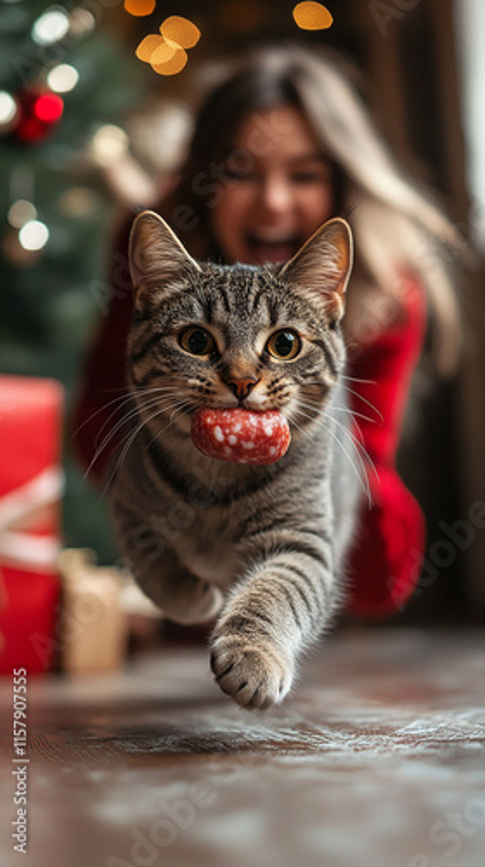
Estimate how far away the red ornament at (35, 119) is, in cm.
83.4
